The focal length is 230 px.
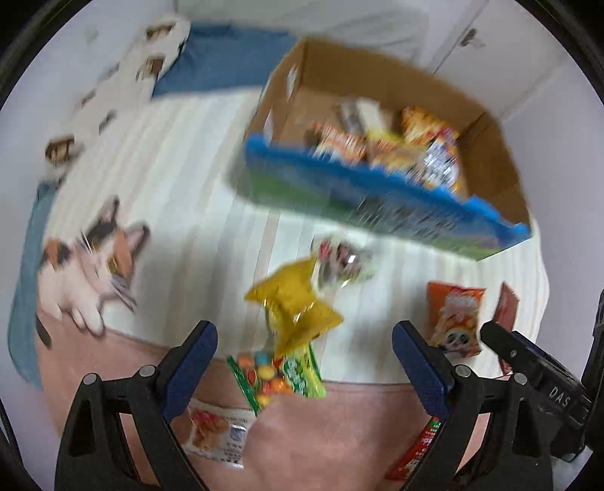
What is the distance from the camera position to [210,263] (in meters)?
0.234

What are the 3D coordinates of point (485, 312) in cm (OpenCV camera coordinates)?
(26.7, 8.0, 25.3)

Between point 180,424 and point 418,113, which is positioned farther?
point 418,113

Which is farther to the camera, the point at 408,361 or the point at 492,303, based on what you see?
the point at 492,303

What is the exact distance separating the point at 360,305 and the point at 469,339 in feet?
0.504

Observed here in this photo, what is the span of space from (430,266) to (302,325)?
18.4cm

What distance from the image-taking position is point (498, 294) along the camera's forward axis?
0.257 metres

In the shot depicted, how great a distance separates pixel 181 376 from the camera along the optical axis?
0.219 ft

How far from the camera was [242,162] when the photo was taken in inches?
10.24

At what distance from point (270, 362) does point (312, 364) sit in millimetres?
44

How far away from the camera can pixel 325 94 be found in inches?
12.51

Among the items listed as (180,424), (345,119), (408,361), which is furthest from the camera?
(345,119)

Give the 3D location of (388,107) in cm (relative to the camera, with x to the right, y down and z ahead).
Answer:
(14.9, -26.1, 31.9)

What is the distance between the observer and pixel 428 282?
265 millimetres

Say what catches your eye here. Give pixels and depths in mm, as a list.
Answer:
- yellow packet (299, 306): 227 mm
- orange panda packet (454, 321): 228 mm
- cardboard box (378, 87): 288 mm
- striped bedspread (196, 159): 248 mm

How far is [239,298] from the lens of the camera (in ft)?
0.752

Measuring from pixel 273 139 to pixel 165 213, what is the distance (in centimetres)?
15.9

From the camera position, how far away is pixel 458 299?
23.2 cm
